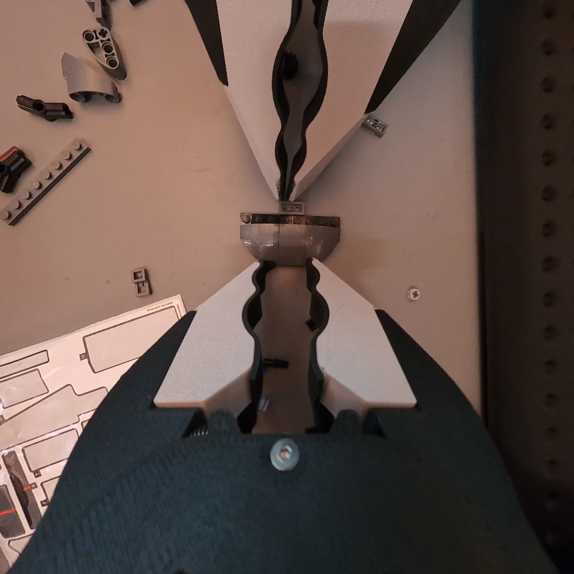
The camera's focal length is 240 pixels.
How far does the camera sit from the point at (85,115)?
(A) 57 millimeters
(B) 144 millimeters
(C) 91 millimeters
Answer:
B
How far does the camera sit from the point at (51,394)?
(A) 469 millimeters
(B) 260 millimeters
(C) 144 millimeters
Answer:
C
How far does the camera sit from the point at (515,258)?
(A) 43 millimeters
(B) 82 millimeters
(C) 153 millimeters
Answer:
C
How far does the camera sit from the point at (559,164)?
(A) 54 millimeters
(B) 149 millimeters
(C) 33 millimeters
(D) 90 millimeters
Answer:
B
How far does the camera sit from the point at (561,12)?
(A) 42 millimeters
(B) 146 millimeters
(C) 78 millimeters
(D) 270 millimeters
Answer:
B
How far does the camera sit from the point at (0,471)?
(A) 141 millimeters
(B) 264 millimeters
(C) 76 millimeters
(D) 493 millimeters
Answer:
A
